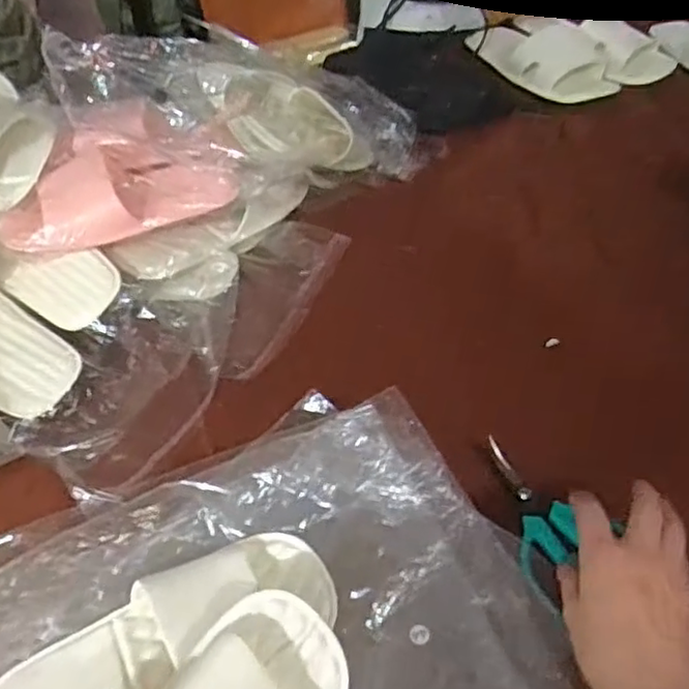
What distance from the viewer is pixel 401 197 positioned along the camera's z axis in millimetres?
835

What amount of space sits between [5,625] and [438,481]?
1.053 ft

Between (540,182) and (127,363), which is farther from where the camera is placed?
(540,182)

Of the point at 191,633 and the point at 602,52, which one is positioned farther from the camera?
the point at 602,52

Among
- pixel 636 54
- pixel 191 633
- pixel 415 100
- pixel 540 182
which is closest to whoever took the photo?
pixel 191 633

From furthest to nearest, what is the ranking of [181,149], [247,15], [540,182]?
[247,15] → [540,182] → [181,149]

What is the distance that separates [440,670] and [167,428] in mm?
304

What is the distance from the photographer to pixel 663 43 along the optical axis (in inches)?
41.20

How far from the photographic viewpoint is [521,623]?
17.77 inches

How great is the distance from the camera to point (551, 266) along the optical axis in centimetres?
74.5

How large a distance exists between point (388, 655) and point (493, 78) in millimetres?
828

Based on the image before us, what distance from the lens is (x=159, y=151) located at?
0.718 metres

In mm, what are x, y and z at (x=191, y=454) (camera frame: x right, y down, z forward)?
(-133, 96, 594)

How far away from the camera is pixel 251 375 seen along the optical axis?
0.644 metres

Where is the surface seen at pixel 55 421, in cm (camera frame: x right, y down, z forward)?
(-24.9, 6.6, 58.9)

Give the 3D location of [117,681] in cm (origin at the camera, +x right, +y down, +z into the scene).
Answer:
(-14.7, 21.8, 44.2)

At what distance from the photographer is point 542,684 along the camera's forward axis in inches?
16.79

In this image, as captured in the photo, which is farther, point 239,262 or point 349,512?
point 239,262

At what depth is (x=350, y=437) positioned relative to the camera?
537 mm

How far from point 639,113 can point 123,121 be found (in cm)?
67.2

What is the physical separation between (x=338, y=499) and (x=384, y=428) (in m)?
0.066

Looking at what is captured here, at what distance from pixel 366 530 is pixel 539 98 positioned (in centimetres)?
71.6

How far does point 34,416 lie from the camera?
0.585 metres
